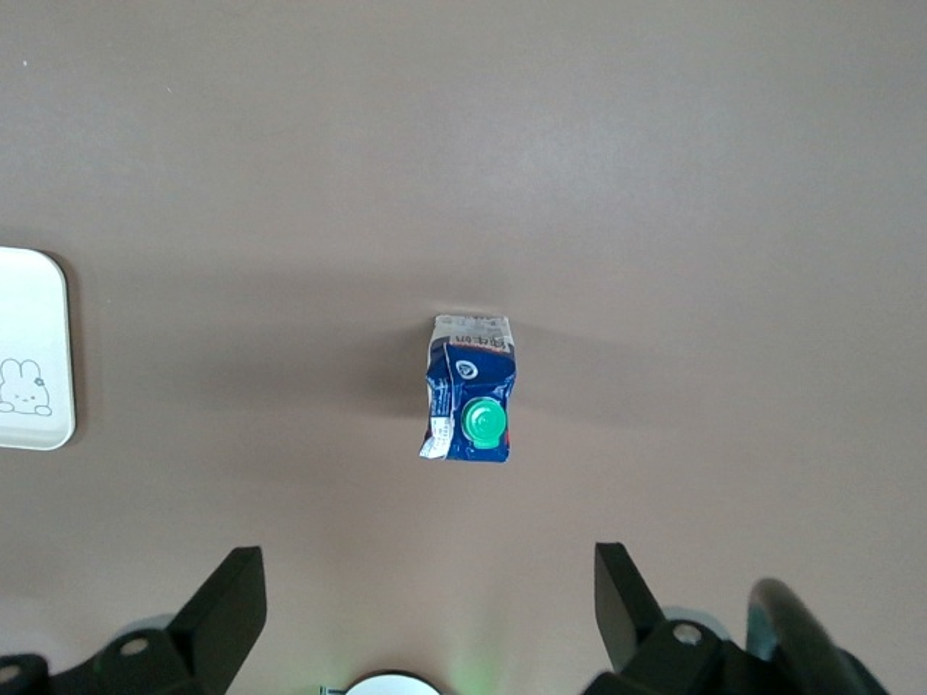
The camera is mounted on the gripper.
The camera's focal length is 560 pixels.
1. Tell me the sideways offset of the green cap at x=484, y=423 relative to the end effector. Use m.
Right: 0.025 m.
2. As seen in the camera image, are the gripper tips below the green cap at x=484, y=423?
Yes.
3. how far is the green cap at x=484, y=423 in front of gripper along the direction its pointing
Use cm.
23.5 cm.
